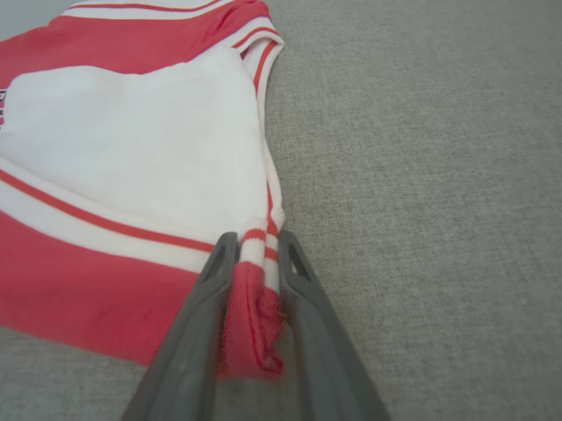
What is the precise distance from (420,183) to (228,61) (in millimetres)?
117

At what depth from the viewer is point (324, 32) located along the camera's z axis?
18.8cm

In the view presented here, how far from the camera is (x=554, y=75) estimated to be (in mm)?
148

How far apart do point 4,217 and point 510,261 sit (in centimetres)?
19.1

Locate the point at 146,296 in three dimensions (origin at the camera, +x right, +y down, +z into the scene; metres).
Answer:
(-0.045, 0.028, 0.090)

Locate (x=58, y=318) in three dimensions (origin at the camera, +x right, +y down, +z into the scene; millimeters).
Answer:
(-76, 37, 90)

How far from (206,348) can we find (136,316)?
1.65 inches

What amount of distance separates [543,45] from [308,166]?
6.42 inches

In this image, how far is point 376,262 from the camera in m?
0.10

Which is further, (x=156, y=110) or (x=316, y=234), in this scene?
(x=156, y=110)

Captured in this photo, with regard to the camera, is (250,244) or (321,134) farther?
(321,134)

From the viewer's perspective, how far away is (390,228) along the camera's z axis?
0.343ft

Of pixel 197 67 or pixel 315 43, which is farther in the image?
pixel 315 43

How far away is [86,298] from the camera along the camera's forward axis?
91 millimetres

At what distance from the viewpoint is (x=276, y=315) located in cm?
8.3

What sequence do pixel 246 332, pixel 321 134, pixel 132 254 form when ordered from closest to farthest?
pixel 246 332 < pixel 132 254 < pixel 321 134

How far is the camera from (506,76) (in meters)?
0.15

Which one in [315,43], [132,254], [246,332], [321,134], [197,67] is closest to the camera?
[246,332]

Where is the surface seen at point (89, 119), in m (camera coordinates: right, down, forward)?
(-0.093, -0.045, 0.136)

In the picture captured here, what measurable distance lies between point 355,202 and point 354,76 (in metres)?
0.08

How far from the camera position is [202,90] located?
0.15 meters

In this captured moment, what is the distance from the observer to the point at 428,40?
0.570 feet

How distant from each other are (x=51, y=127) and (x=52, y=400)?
12.0cm
